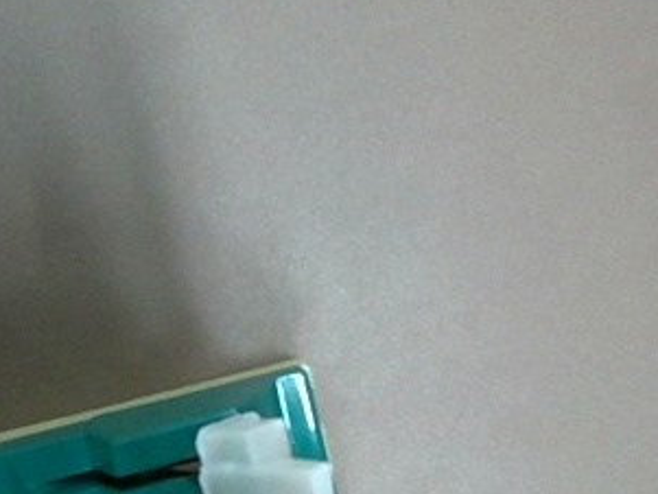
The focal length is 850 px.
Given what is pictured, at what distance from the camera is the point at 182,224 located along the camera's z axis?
220 millimetres

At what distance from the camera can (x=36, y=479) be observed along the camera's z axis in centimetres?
18.2

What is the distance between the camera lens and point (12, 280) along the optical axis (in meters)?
0.212

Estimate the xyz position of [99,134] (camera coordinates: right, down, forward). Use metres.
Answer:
(-0.058, -0.028, 0.217)

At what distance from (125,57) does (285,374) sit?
9.1 cm

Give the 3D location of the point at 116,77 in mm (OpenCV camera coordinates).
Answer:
(-54, -43, 219)

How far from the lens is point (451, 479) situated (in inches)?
9.02

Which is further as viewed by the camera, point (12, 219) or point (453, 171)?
point (453, 171)

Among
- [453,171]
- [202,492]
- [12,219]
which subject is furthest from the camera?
[453,171]

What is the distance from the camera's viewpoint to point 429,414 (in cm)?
22.9

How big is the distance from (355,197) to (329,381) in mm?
50

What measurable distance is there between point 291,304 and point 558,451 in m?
0.087

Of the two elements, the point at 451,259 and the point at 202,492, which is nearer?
the point at 202,492

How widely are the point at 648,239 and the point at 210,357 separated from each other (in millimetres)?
129

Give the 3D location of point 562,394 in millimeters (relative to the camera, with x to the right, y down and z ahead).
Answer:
(66, 42, 236)

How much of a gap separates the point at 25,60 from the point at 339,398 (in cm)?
11.8

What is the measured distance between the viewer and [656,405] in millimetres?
240

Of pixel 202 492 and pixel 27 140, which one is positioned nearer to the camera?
pixel 202 492

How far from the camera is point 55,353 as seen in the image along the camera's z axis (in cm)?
21.3

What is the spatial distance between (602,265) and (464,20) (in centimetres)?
7.9

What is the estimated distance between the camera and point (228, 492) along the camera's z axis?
0.154 m

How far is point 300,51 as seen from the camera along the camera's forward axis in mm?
227

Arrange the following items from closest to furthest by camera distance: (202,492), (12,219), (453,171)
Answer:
(202,492), (12,219), (453,171)
